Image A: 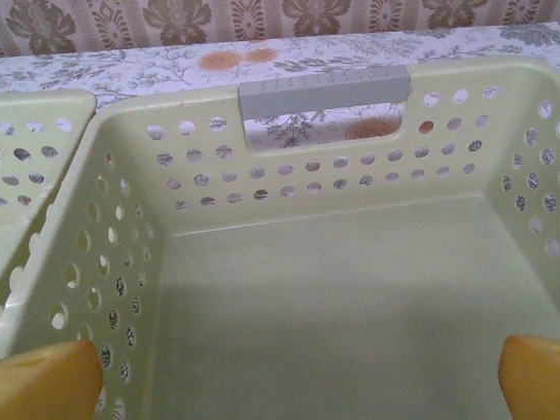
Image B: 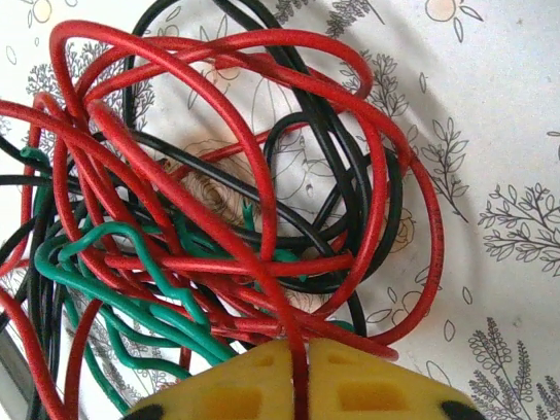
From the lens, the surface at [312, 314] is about 4.4 inches away.
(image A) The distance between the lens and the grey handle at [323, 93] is 7.2 inches.
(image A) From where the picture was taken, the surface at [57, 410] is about 3.2 inches away.
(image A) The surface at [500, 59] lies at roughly 7.3 inches from the camera.
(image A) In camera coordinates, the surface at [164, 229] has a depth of 8.9 inches.
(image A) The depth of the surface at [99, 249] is 6.2 inches.
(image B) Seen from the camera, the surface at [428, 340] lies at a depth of 4.7 inches.
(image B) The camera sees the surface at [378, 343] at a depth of 4.3 inches.
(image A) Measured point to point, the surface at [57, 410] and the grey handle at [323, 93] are 6.0 inches apart.
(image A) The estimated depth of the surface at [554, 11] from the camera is 15.8 inches.
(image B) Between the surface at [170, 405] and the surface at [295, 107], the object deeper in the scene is the surface at [295, 107].
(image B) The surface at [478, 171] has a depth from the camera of 4.4 inches.
